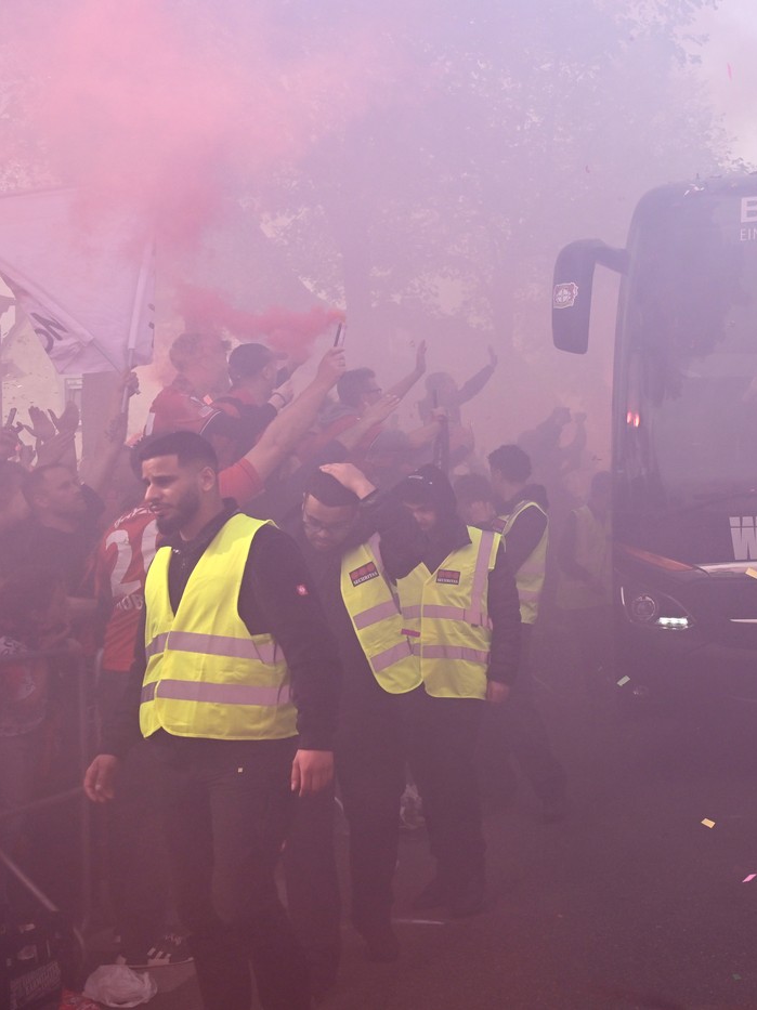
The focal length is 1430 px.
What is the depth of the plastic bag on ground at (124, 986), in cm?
483.2
